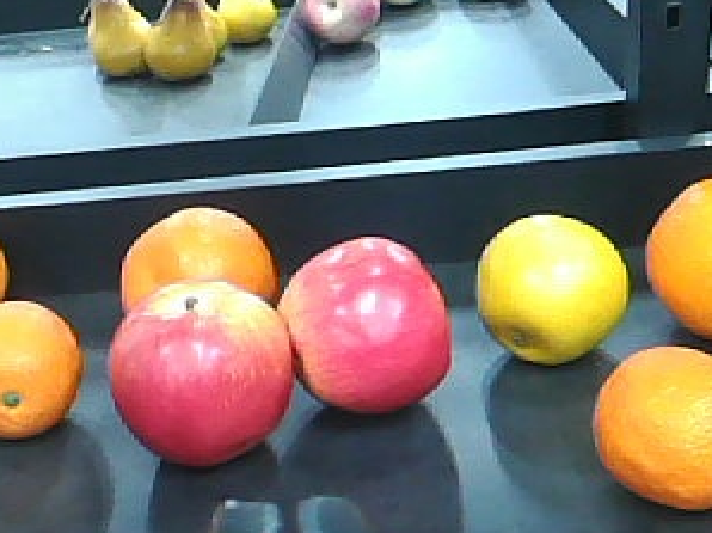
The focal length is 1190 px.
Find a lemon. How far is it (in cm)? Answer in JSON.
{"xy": [553, 278], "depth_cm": 63.1}
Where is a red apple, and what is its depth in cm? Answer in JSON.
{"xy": [366, 314], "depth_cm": 59.3}
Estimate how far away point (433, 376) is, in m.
0.608
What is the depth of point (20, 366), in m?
0.623
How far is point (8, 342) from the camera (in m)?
0.626
